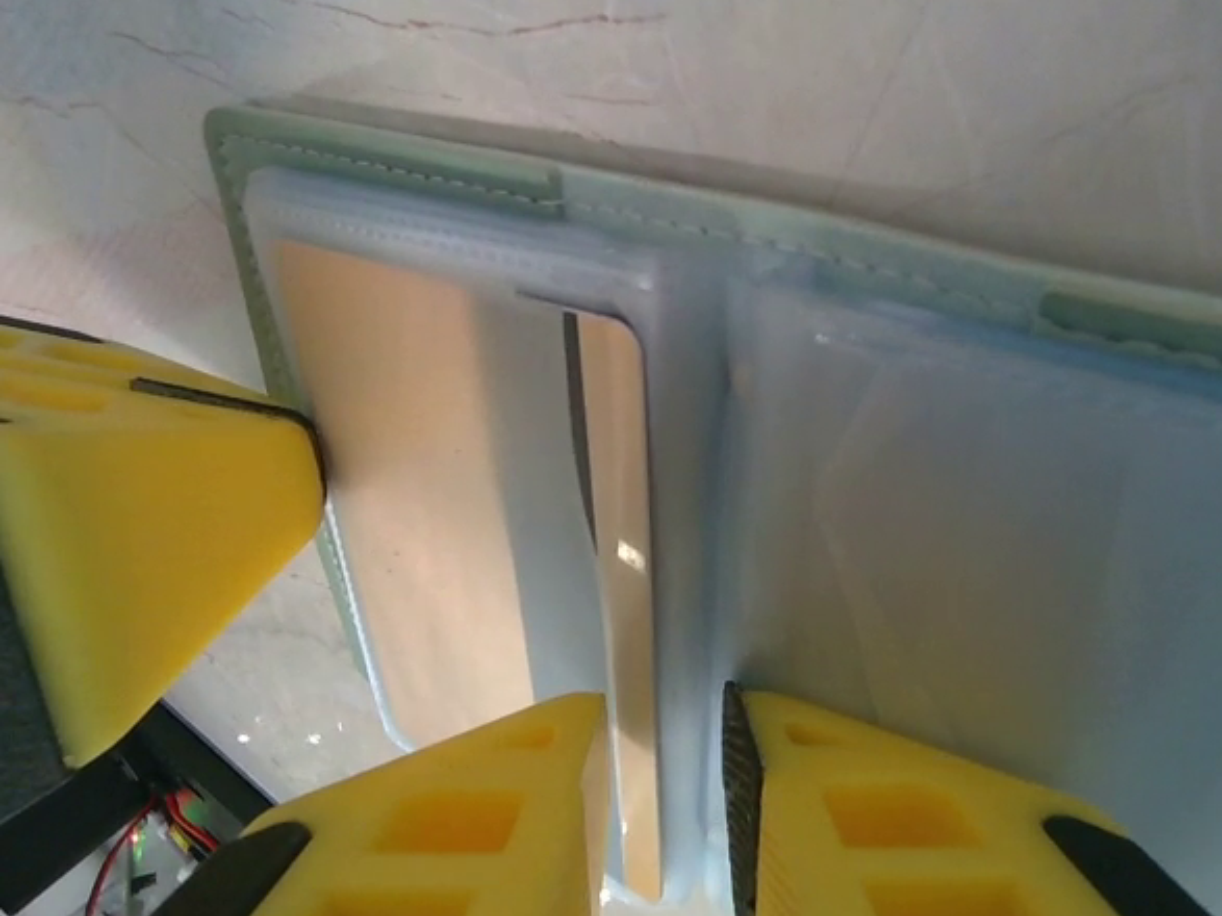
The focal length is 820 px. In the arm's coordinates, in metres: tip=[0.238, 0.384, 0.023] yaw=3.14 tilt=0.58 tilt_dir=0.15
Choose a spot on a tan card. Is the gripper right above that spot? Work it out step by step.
Tan card: pixel (396, 465)
Going straight down, the gripper lands at: (669, 733)
Error right in the picture ≈ -0.040 m
Error up in the picture ≈ 0.022 m
Picture right, in the arm's axes = (cos(yaw), sin(yaw)) = (cos(3.14), sin(3.14)) = (-1.000, 0.002)
Picture up, in the arm's axes = (-sin(yaw), cos(yaw)) = (-0.002, -1.000)
Move = error right × picture right + error up × picture up = -0.040 × (-1.000, 0.002) + 0.022 × (-0.002, -1.000) = (0.040, -0.022) m
Goal = tip + move = (0.238, 0.384) + (0.040, -0.022) = (0.278, 0.362) m
Distance to move = √(0.040² + (-0.022)²) = 0.046 m
Lined up (within 0.02 m)? 0.046 ≥ 0.02, so no
